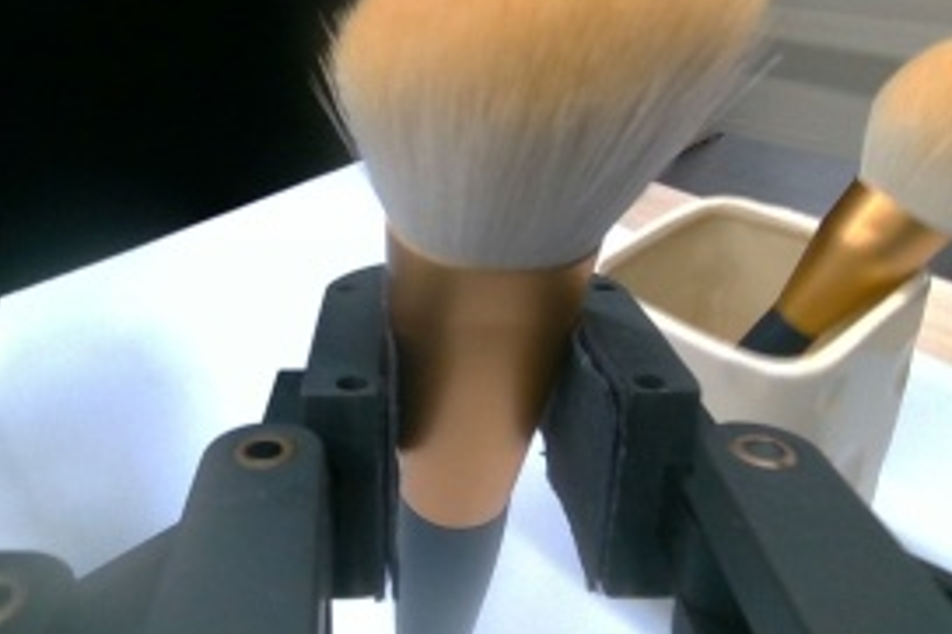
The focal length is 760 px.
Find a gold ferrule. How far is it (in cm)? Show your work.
Location: (873, 246)
Edge pixels: (804, 331), (900, 211)
Size in the image = √((900 − 804)² + (331 − 211)²) = 154 px
True size ≈ 4.3 cm
Depth = focal length × true size ÷ size in the image = 760 × 4.3 ÷ 154 = 21.2 cm
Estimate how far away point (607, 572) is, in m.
0.079
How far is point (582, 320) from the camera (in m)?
0.090
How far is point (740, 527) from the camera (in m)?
0.061
